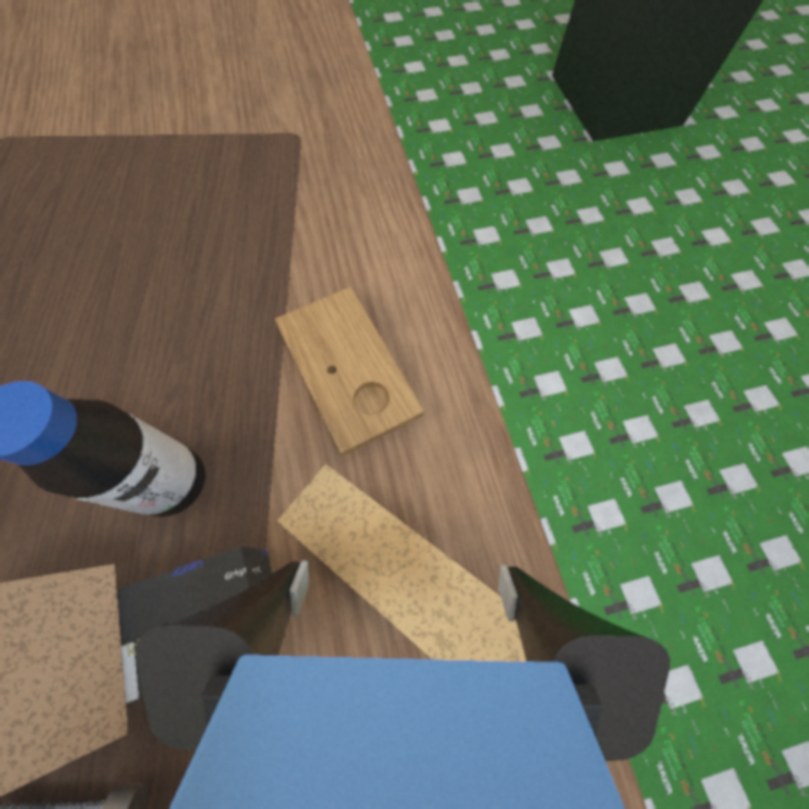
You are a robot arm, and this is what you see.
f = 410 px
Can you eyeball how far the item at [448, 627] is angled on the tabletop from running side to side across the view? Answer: Approximately 37°
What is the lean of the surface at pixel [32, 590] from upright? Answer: Approximately 34°
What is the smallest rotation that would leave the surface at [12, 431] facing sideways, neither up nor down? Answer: Approximately 90°
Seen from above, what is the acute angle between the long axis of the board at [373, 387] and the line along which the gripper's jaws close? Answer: Approximately 61°
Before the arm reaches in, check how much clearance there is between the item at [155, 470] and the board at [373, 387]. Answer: Approximately 0.081 m
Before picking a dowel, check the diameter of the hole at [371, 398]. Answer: Approximately 0.024 m
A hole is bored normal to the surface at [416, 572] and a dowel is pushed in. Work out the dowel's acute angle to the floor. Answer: Approximately 79°
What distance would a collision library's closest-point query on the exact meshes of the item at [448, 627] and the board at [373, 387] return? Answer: Approximately 0.010 m
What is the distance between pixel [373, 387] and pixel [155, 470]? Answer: Approximately 0.138 m
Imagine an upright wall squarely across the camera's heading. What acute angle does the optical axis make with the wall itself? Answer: Approximately 22°
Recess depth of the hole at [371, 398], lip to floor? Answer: Approximately 0.008 m
